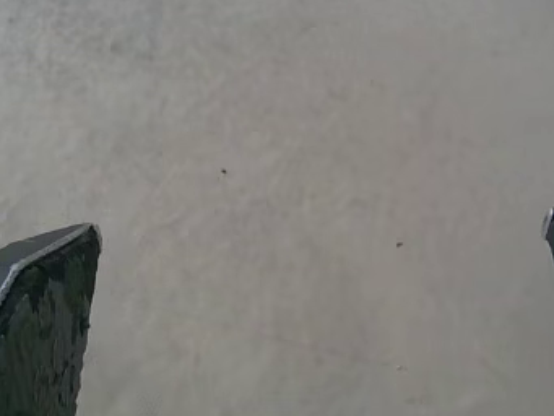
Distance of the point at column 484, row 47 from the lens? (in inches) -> 8.7 in
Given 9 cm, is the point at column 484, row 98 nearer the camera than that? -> no
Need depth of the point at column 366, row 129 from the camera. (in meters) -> 0.190 m
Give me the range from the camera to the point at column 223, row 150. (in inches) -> 6.9 in
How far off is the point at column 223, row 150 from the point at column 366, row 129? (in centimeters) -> 4.4 cm
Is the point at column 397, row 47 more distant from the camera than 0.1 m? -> yes
